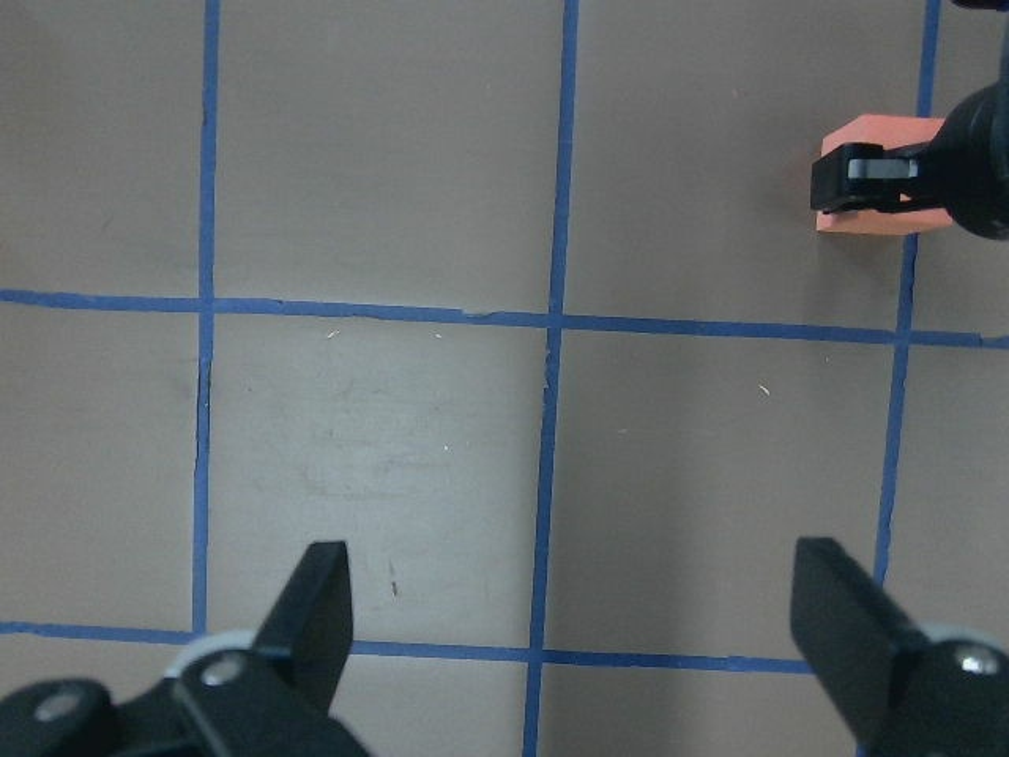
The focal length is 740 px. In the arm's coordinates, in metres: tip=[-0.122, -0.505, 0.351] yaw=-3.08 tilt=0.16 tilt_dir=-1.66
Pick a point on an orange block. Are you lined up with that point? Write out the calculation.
Orange block: at (880, 130)
Going straight down, the gripper lands at: (534, 405)
Error right in the image ≈ 0.208 m
Error up in the image ≈ 0.168 m
Image right, in the arm's axes = (cos(yaw), sin(yaw)) = (cos(-3.08), sin(-3.08)) = (-0.998, -0.062)
Image up, in the arm's axes = (-sin(yaw), cos(yaw)) = (0.062, -0.998)
Move = error right * image right + error up * image up = 0.208 * (-0.998, -0.062) + 0.168 * (0.062, -0.998) = (-0.197, -0.181) m
Goal = tip + move = (-0.122, -0.505) + (-0.197, -0.181) = (-0.319, -0.686) m
Distance to move = sqrt((-0.197)^2 + (-0.181)^2) = 0.268 m
Lined up (within 0.02 m)? 0.268 >= 0.02, so no
